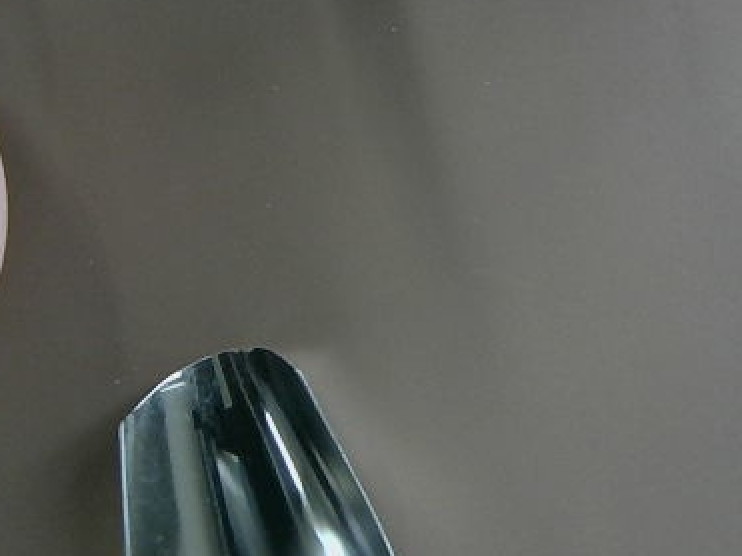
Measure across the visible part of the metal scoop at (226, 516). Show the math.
Real size ≈ 8.9 cm
Edge pixels: (124, 521), (371, 509)
Apparent size = √((371 - 124)² + (521 - 509)²) = 247 px
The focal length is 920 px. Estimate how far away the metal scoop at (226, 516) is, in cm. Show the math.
Depth = focal length · real size / apparent size = 920 · 8.9 / 247 = 33.1 cm
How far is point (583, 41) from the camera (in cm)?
36.2
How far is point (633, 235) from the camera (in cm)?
36.1
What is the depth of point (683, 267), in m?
0.361
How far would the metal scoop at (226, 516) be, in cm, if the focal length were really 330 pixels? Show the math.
Depth = focal length · real size / apparent size = 330 · 8.9 / 247 = 11.9 cm
